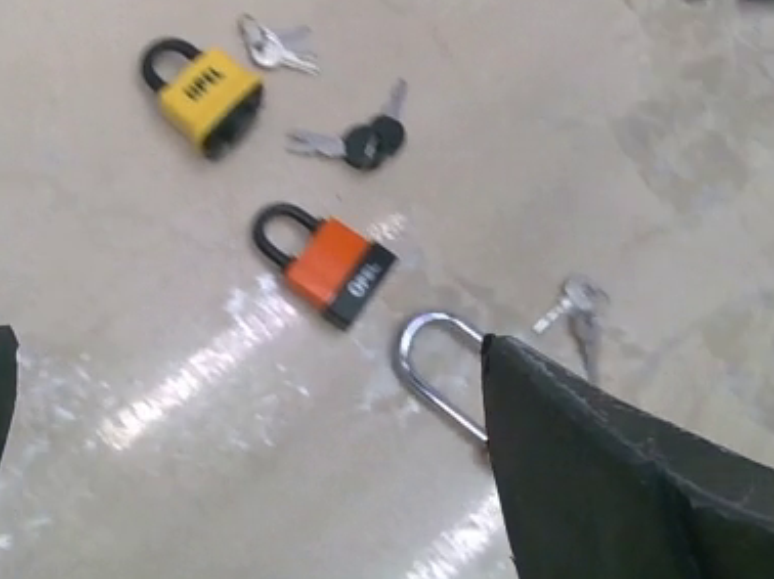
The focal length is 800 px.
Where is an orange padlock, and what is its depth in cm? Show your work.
Pixel: (342, 266)
Endpoints: (256, 216), (371, 294)
Size in the image = √((371 − 256)² + (294 − 216)²) = 139 px
True size ≈ 7.2 cm
Depth = focal length × true size / size in the image = 800 × 7.2 / 139 = 41.4 cm
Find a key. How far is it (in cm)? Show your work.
Pixel: (273, 50)
Endpoints: (242, 38), (312, 53)
Size in the image = √((312 − 242)² + (53 − 38)²) = 72 px
True size ≈ 4.2 cm
Depth = focal length × true size / size in the image = 800 × 4.2 / 72 = 46.7 cm
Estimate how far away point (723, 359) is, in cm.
45.0
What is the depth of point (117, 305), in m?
0.392
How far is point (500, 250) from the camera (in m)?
0.444
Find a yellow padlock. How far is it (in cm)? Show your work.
Pixel: (209, 101)
Endpoints: (168, 119), (229, 58)
Size in the image = √((229 − 168)² + (119 − 58)²) = 86 px
True size ≈ 4.5 cm
Depth = focal length × true size / size in the image = 800 × 4.5 / 86 = 41.9 cm
